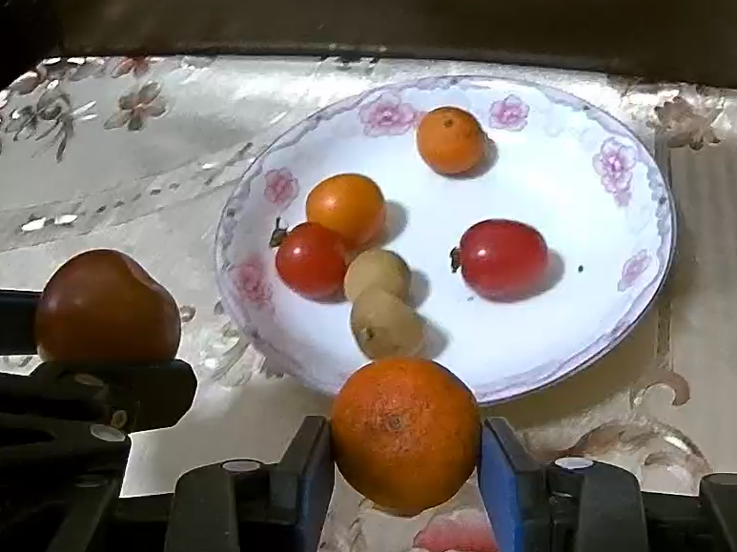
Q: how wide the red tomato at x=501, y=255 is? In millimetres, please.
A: 37 mm
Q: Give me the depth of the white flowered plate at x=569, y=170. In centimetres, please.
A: 30.8 cm
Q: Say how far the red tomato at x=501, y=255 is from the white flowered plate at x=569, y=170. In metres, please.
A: 0.072 m
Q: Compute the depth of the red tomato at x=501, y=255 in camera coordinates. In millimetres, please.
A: 260 mm
